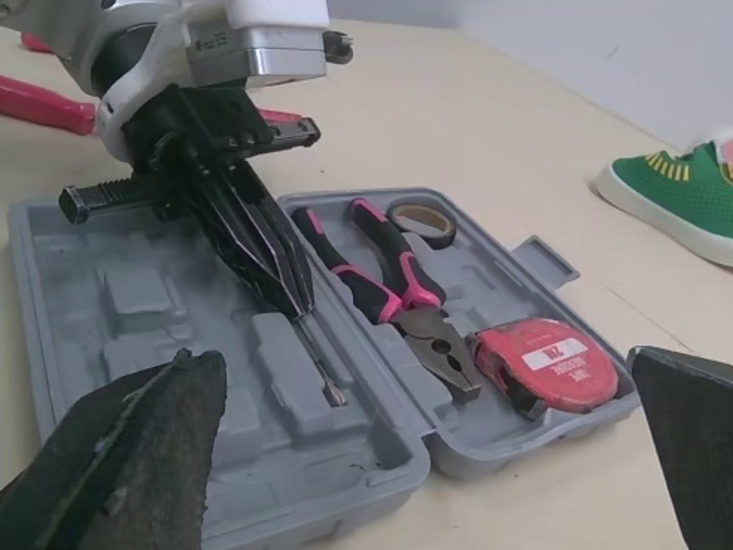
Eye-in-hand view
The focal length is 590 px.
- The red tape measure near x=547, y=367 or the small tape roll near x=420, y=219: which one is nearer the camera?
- The red tape measure sits closer.
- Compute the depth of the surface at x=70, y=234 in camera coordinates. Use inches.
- Its depth is about 11.1 in.
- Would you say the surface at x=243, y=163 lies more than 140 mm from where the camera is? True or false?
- true
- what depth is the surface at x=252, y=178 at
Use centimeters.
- Around 27.0 cm.
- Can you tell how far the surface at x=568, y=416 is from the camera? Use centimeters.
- Approximately 24.2 cm.
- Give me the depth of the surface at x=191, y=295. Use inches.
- It's about 10.3 in away.
